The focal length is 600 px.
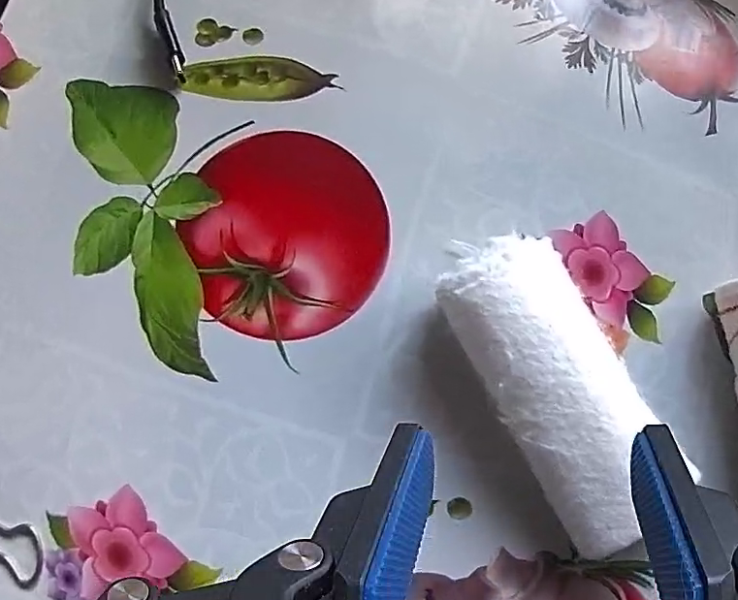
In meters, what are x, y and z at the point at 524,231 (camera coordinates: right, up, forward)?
(0.052, 0.023, 0.194)

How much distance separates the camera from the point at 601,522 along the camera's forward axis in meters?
0.158

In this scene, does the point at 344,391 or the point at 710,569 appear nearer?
the point at 710,569

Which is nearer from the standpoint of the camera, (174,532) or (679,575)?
(679,575)

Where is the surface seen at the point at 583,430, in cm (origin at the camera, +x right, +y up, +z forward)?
(6.0, -3.8, 15.8)

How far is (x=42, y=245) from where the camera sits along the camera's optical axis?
178mm

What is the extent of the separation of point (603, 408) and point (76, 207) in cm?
17.8

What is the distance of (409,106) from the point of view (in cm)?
19.8

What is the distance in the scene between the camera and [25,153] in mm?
181

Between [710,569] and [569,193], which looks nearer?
[710,569]

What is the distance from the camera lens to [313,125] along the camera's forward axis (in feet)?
0.634

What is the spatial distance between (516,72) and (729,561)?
18.4cm

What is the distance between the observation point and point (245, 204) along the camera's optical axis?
18.7 centimetres

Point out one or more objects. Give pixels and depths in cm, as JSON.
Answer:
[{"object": "white towel roll", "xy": [546, 387], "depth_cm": 16.0}]

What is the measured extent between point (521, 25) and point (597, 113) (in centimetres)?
4.7

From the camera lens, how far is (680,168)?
204 millimetres

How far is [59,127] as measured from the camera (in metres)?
0.184

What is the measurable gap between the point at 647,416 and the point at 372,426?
8.4 centimetres
